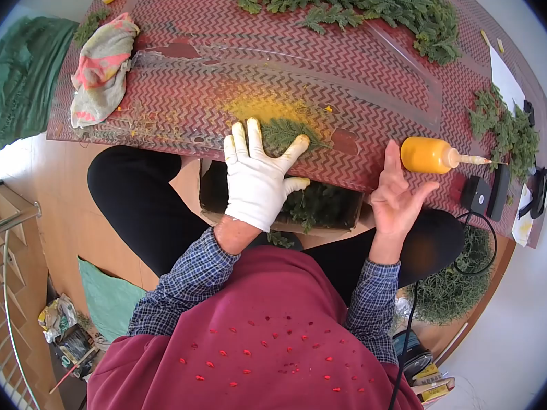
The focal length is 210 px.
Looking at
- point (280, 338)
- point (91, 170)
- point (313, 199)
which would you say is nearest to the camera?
point (280, 338)

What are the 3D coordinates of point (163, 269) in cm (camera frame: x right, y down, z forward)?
(-23.0, 13.4, 38.5)

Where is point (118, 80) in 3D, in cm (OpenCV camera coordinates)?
(-30.6, -24.7, 27.9)

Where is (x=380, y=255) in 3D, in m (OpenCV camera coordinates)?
(0.171, 0.081, 0.301)

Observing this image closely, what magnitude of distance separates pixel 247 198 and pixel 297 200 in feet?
0.853

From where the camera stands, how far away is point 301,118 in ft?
1.051

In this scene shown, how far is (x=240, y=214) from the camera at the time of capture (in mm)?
277

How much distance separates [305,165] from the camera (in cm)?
33.8

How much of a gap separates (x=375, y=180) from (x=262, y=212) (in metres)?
0.209

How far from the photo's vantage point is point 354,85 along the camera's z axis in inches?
11.99

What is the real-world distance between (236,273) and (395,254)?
26.3cm

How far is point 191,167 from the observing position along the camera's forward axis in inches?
28.94

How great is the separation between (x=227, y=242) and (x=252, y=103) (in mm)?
221

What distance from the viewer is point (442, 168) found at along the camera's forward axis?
244mm

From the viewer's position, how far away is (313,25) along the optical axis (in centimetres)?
26.8

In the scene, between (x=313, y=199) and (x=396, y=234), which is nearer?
(x=396, y=234)

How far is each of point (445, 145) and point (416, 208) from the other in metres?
0.113

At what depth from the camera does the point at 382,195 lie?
11.25 inches

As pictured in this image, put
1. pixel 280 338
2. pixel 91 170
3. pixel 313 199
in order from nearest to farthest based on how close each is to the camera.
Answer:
pixel 280 338
pixel 91 170
pixel 313 199

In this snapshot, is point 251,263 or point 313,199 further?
point 313,199

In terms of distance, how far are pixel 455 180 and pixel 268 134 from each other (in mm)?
420

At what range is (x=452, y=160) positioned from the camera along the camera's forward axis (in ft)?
0.702
